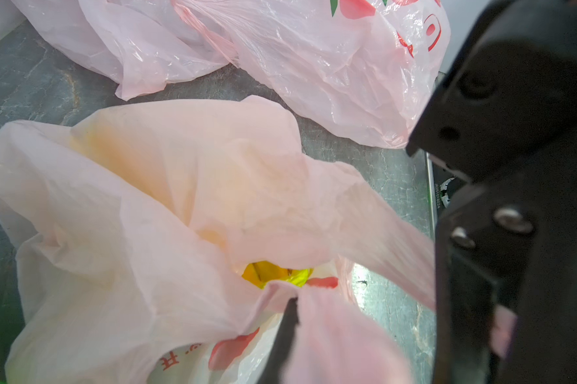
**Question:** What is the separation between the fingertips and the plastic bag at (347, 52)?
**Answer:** About 298 mm.

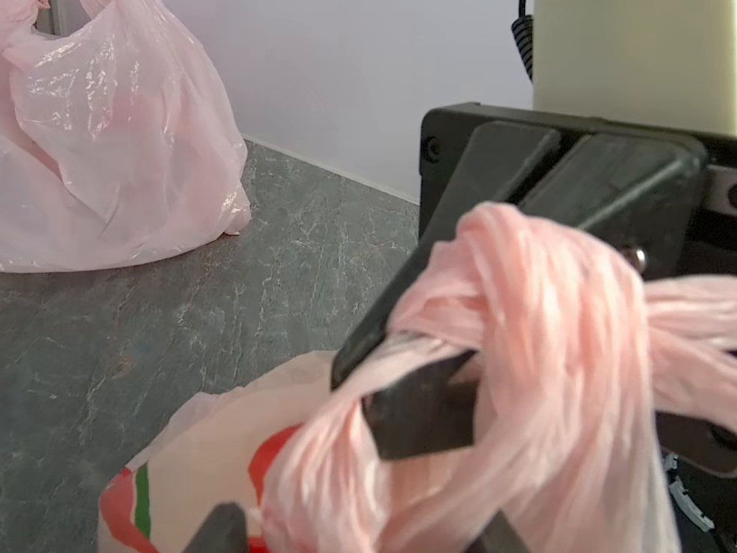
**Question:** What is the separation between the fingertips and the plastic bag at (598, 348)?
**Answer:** About 56 mm.

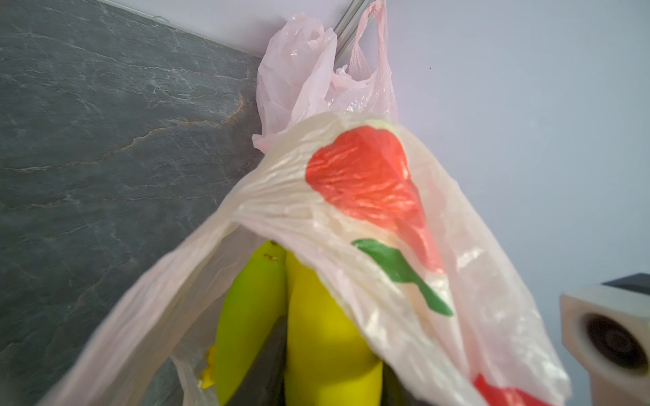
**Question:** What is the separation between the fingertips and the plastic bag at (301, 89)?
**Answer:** About 246 mm.

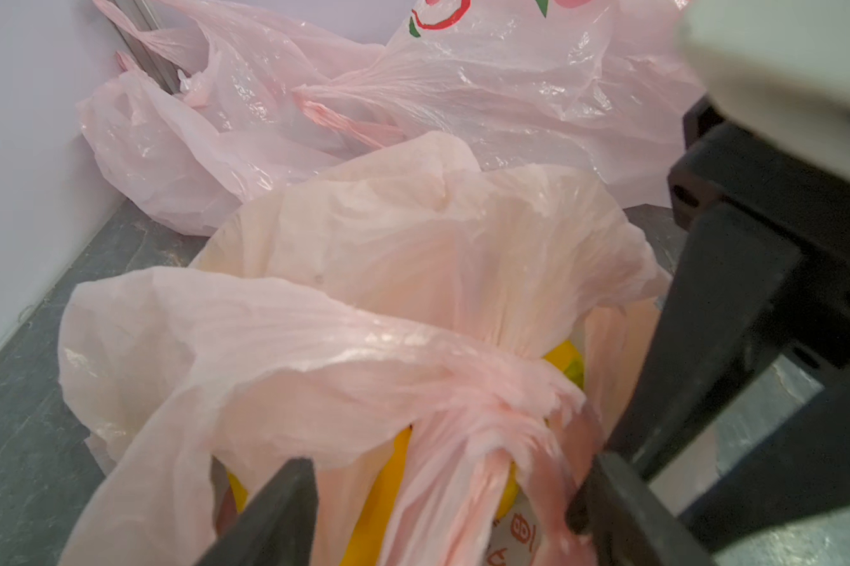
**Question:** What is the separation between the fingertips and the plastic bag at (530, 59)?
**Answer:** About 300 mm.

